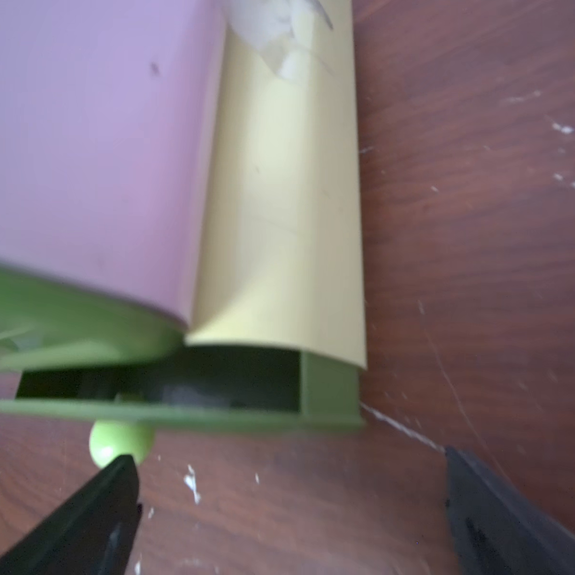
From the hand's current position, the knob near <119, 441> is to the left.
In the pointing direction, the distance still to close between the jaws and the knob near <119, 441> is 3 cm.
